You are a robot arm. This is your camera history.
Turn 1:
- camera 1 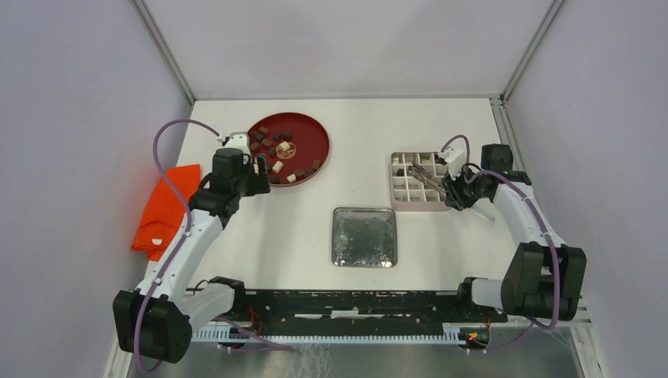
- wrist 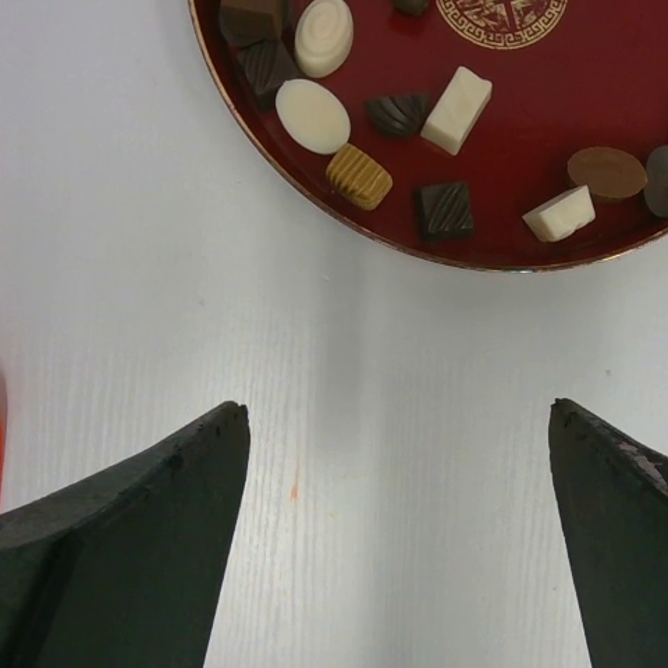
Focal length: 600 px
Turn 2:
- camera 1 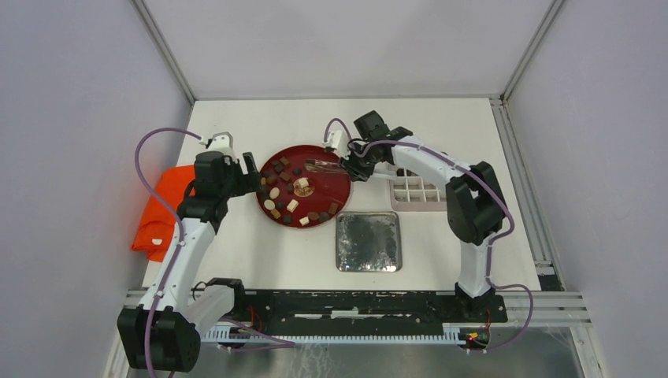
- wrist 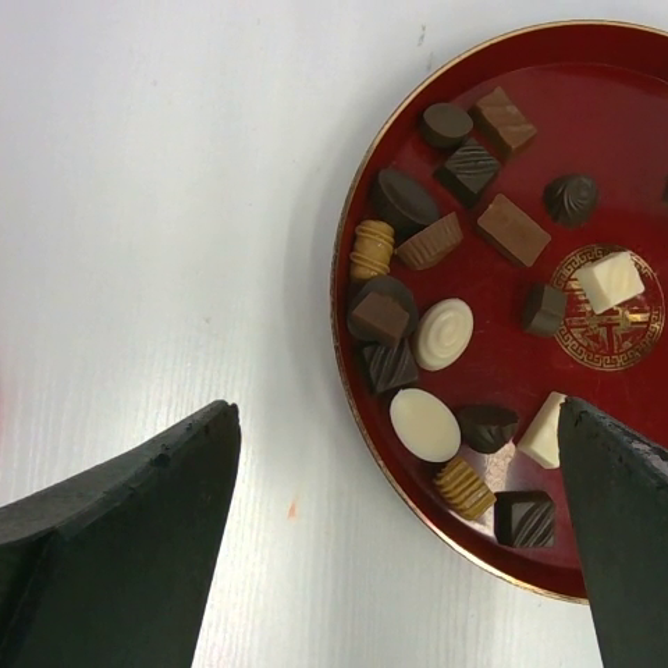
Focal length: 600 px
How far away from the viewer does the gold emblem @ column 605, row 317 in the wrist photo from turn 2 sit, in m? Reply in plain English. Roughly 0.33 m.
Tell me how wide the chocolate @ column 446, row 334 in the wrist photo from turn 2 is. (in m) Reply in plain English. 0.03 m wide.
